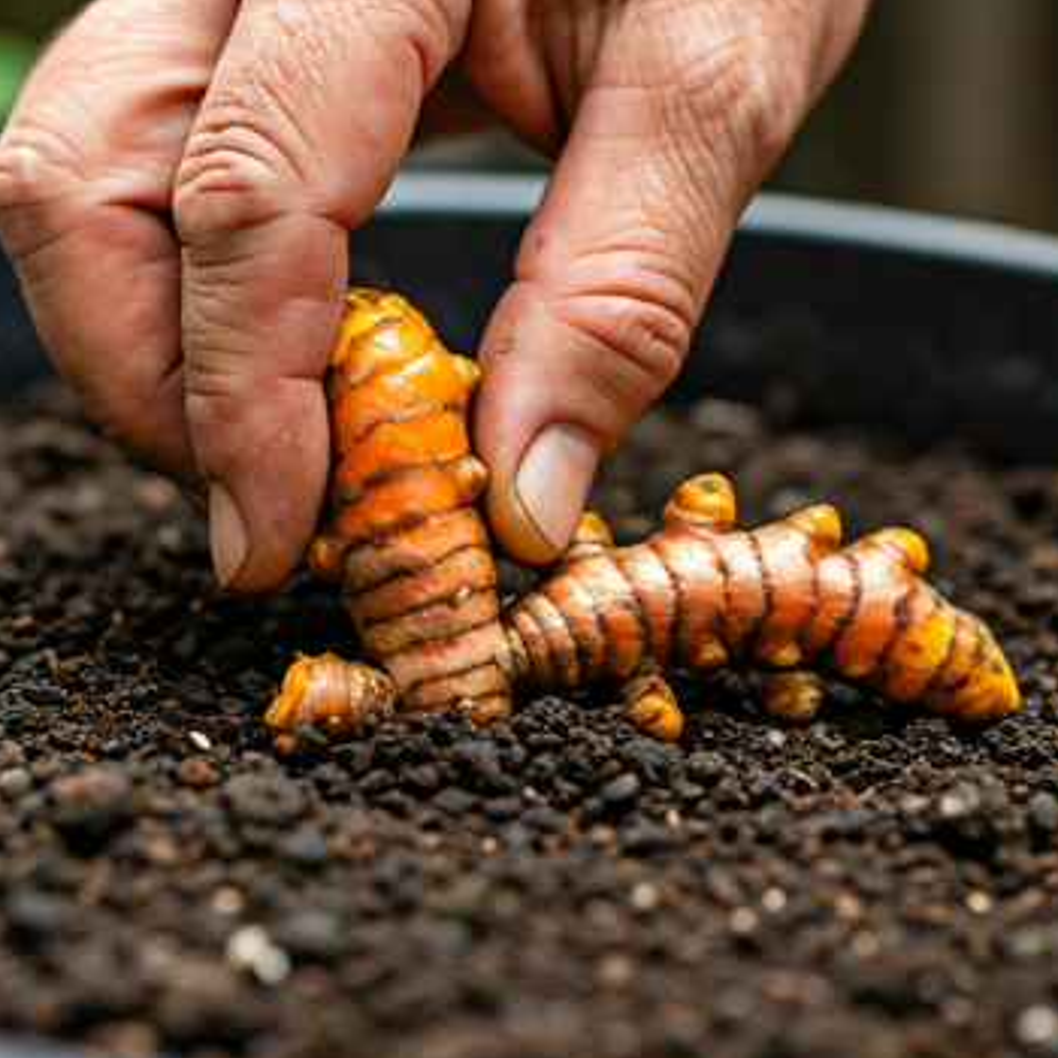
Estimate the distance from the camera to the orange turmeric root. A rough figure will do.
About 0.33 metres.
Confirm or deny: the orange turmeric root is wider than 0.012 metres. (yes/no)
Yes.
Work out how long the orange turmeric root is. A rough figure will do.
About 0.09 metres.
